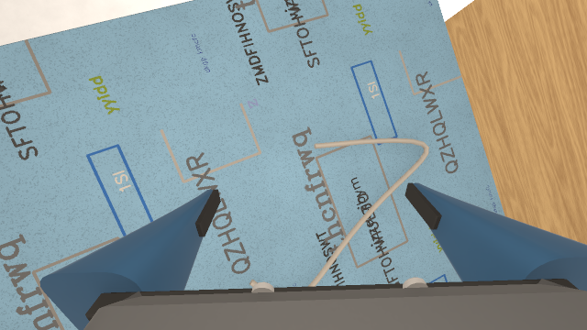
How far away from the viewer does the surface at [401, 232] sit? 224 mm.
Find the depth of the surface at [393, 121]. 222 mm.
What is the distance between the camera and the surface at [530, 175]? 507 mm.
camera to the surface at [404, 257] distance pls 225 mm.
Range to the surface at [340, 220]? 212 mm.
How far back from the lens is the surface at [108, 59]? 173 mm.
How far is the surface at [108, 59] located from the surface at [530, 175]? 772 mm.
